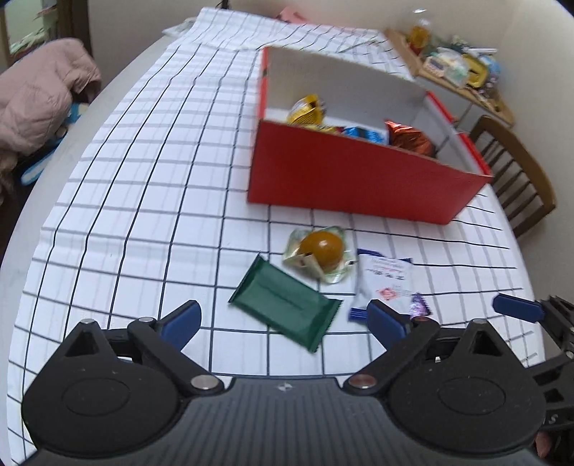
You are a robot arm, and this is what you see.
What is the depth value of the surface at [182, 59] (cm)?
Approximately 45.9 cm

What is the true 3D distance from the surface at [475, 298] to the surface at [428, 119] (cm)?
Approximately 28.5 cm

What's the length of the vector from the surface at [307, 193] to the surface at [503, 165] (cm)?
Approximately 99.5 cm

